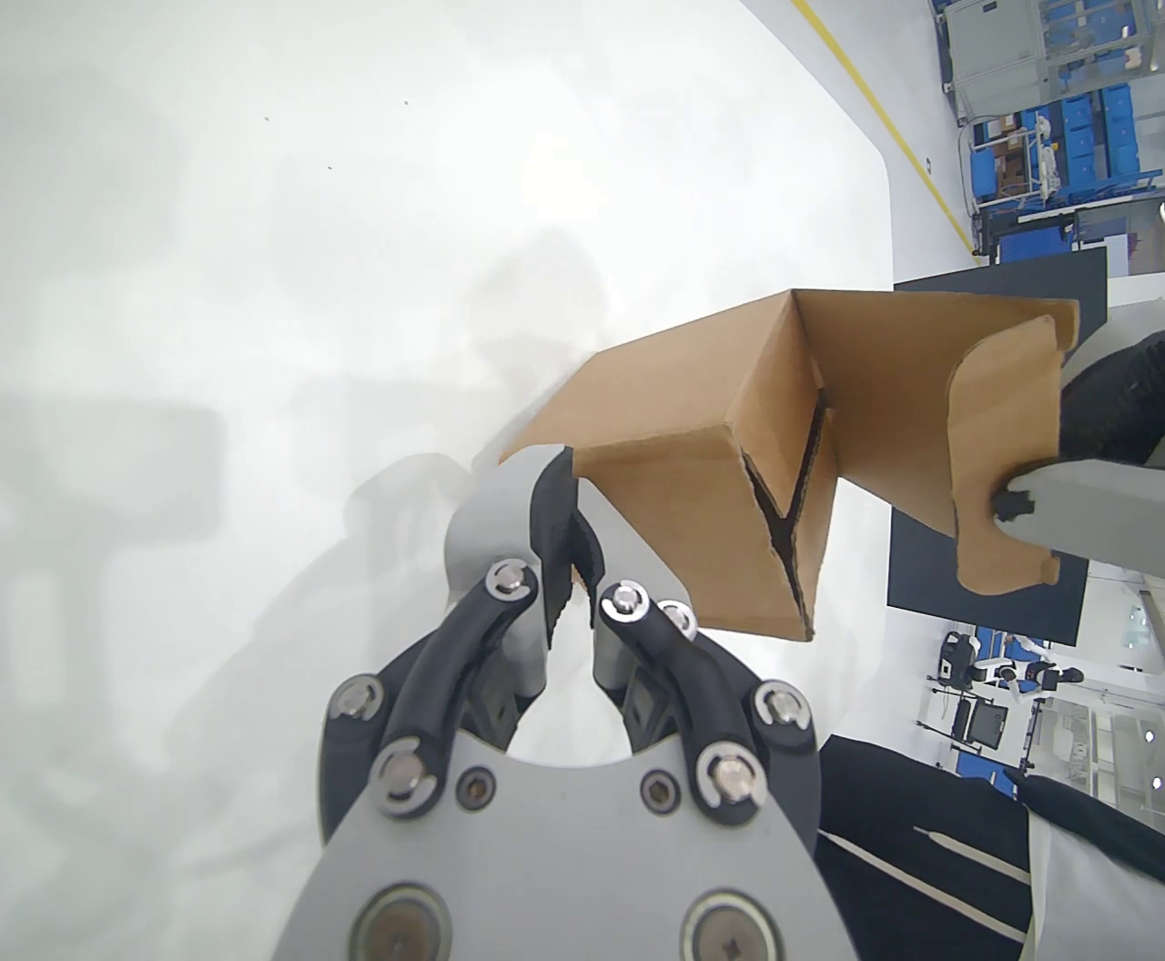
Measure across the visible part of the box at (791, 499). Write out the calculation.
Physical span ≈ 11.8 cm
Opposite edges: (788, 637), (796, 290)
Apparent span = √((796 - 788)² + (637 - 290)²) = 347 px
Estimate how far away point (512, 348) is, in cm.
16.8
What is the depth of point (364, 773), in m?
0.06
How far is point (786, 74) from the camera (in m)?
0.29
